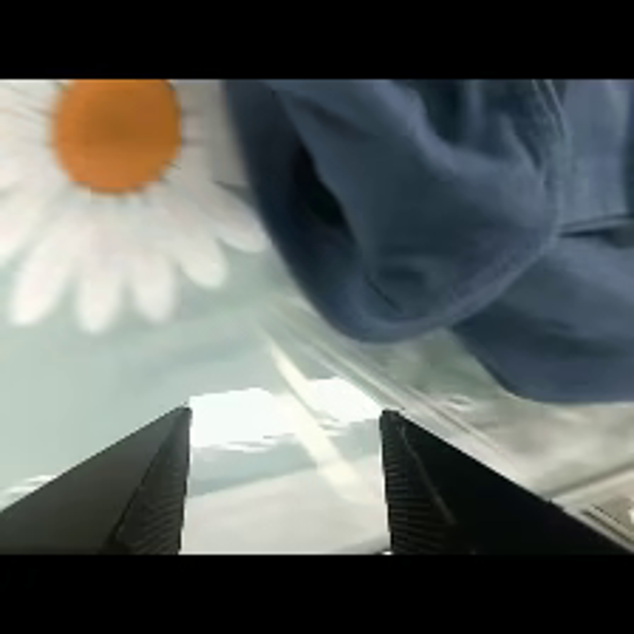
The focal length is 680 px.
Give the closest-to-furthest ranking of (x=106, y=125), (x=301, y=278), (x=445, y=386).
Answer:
(x=106, y=125) → (x=301, y=278) → (x=445, y=386)

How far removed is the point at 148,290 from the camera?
0.713 ft

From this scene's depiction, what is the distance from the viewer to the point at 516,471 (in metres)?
0.355

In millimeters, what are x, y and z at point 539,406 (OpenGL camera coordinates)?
(124, -40, -346)

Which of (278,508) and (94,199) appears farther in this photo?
(278,508)

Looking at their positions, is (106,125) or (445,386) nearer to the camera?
(106,125)

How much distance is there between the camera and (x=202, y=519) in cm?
26.0

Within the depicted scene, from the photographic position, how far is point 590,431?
0.379 meters

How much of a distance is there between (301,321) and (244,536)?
0.092 meters

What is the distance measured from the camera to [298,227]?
0.778 feet

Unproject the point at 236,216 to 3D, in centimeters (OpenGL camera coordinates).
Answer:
(-1.9, 3.7, -22.4)

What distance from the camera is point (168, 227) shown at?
213 millimetres

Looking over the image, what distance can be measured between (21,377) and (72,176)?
2.46 inches

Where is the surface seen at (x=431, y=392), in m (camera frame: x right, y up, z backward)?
(0.060, -0.028, -0.301)

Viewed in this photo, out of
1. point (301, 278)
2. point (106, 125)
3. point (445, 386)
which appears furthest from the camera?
point (445, 386)

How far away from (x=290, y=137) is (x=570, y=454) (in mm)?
254

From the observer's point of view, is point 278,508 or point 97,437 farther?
point 278,508

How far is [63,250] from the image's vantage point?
19.9 cm

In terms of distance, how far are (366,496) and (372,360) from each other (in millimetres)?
67

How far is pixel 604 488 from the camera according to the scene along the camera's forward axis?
1.334 ft

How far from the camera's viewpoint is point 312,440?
0.902 feet

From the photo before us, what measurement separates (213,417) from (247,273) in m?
0.055

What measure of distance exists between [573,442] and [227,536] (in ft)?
0.684
